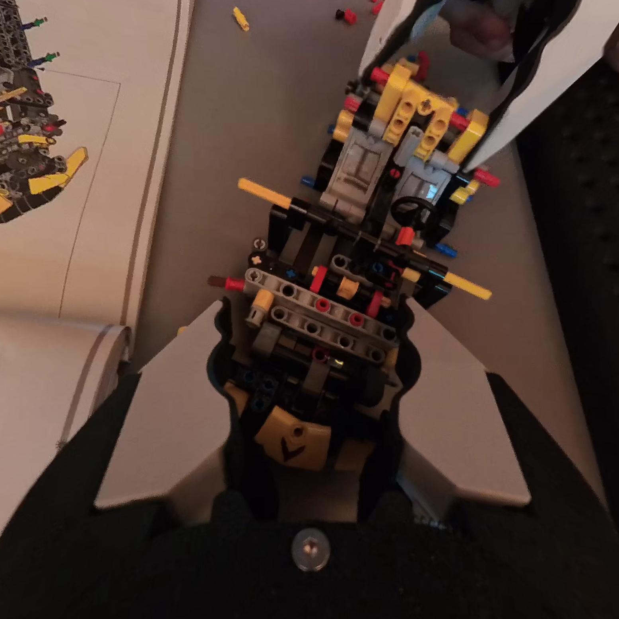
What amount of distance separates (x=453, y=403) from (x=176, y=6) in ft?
0.98

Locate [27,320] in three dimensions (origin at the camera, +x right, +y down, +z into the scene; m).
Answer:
(-0.109, 0.005, 0.128)

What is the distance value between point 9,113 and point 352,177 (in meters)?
0.18

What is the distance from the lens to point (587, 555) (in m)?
0.05

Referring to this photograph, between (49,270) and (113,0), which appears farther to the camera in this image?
(113,0)

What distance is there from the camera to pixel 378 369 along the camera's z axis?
134mm

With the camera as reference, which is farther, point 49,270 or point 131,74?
point 131,74

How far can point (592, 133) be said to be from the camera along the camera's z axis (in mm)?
239

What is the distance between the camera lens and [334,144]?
0.583ft

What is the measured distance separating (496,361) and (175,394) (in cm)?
17.0

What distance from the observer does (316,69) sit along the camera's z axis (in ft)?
0.79

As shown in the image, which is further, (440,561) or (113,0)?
(113,0)

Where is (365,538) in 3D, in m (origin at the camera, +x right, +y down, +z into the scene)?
(0.009, 0.037, 0.049)

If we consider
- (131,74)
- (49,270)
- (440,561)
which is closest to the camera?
(440,561)

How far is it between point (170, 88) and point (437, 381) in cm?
22.7

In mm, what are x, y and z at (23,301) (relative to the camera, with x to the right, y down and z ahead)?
(-120, -2, 139)

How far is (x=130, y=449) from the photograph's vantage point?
0.224 feet

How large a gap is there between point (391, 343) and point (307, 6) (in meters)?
0.29

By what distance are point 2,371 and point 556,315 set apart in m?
0.28

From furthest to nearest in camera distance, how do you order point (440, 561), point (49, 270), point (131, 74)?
point (131, 74) > point (49, 270) > point (440, 561)

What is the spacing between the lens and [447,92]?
0.26 m

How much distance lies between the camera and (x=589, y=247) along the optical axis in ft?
0.65

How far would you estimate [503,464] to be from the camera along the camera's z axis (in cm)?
6.3
